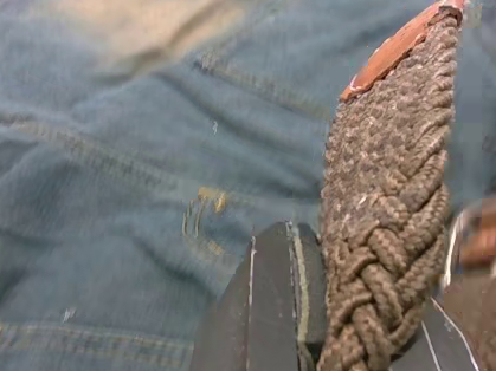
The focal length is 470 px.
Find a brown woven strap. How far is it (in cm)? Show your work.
Location: (385, 194)
Edges: (324, 250), (443, 259)
Size in pixels = √((443 − 324)² + (259 − 250)²) = 119 px
Physical size ≈ 1.7 cm
Distance = focal length × physical size / size in pixels = 470 × 1.7 / 119 = 6.7 cm
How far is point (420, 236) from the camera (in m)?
0.063
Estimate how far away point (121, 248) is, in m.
0.237
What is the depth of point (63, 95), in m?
0.326
